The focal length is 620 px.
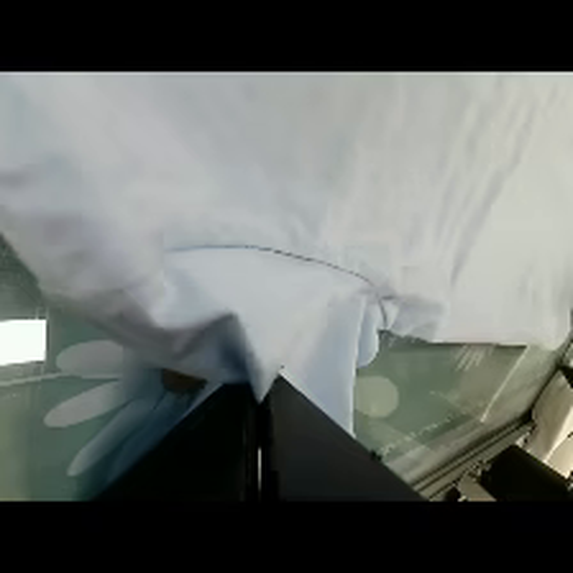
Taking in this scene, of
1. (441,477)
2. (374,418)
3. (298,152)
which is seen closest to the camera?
(298,152)

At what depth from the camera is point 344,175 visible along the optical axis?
0.796 ft

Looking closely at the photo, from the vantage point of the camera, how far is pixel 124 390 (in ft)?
0.665

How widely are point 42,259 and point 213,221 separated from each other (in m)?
0.061

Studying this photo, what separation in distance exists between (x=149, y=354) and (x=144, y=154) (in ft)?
0.212

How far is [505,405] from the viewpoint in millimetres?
658

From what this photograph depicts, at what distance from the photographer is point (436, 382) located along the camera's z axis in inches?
17.39

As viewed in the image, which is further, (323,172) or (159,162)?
(323,172)

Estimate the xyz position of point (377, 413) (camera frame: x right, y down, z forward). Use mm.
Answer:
(70, 74, 388)

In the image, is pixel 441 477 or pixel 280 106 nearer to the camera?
pixel 280 106

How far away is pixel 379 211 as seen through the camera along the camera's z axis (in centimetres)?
27.3

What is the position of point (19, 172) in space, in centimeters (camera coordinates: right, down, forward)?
(-5.7, -2.9, 14.1)

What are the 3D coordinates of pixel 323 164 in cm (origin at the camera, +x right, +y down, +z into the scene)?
(2.1, -4.9, 23.0)

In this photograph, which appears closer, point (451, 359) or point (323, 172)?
point (323, 172)

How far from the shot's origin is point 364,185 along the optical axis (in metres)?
0.256

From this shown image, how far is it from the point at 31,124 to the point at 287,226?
111 millimetres

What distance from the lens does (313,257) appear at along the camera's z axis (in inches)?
9.77

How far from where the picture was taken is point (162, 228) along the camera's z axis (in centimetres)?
18.3

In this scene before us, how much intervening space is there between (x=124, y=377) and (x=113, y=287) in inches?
1.56

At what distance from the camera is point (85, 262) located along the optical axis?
16.4cm

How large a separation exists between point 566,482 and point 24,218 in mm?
676

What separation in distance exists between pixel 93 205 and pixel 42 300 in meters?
0.029

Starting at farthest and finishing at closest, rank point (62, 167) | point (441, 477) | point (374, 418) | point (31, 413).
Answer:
point (441, 477), point (374, 418), point (31, 413), point (62, 167)
